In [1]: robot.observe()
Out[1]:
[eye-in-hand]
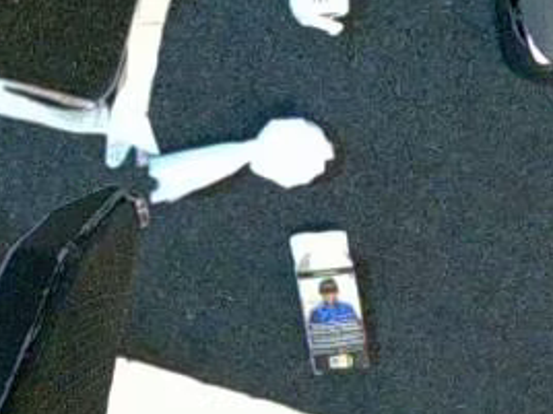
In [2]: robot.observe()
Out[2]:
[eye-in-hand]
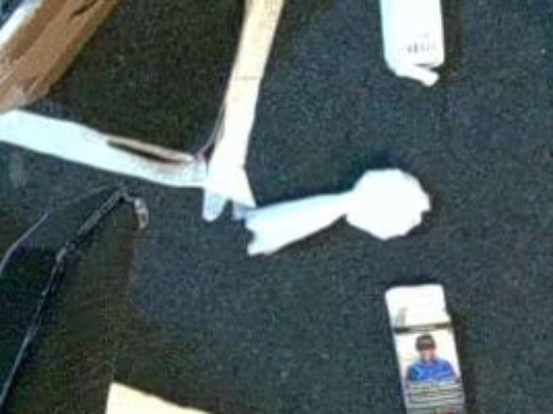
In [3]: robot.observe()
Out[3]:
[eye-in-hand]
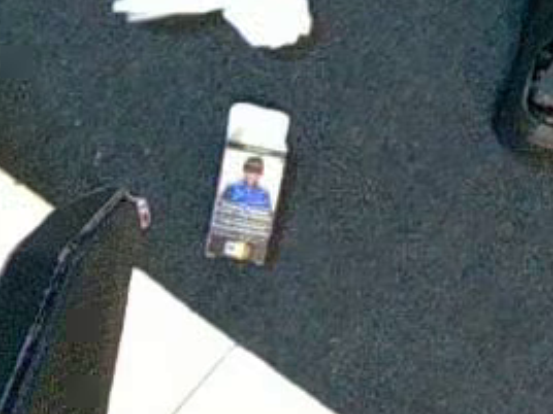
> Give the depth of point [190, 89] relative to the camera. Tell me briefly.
0.637 m.
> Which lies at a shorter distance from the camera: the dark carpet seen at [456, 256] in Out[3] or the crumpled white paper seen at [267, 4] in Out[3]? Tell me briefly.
The crumpled white paper, by the look of it.
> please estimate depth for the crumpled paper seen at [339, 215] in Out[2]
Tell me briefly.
I'd say 0.634 m.
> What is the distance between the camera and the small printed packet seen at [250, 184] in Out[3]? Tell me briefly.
The depth is 0.639 m.
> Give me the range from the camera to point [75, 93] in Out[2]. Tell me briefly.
It's about 0.655 m away.
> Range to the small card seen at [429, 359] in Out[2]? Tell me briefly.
I'd say 0.657 m.
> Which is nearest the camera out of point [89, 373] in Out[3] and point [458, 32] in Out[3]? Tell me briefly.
Point [89, 373] in Out[3] is the nearer one.
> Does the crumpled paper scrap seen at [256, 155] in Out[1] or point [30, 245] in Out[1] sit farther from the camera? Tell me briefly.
I'd go with the crumpled paper scrap seen at [256, 155] in Out[1].
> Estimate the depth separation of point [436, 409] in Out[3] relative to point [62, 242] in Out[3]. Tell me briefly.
About 0.627 m further away.
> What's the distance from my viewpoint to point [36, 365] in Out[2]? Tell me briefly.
It's roughly 0.077 m from the lens.
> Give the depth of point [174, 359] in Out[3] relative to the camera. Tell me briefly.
It's about 0.723 m away.
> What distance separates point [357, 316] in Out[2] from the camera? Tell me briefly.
Roughly 0.678 m from the viewpoint.
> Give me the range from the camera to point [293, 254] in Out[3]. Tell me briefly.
About 0.680 m.
